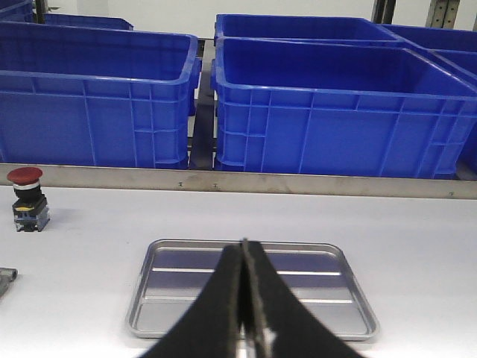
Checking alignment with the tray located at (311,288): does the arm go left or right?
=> right
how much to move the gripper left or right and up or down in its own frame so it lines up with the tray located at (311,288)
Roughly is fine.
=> right: 8 centimetres / down: 19 centimetres
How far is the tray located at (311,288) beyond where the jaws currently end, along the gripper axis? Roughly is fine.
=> around 23 centimetres
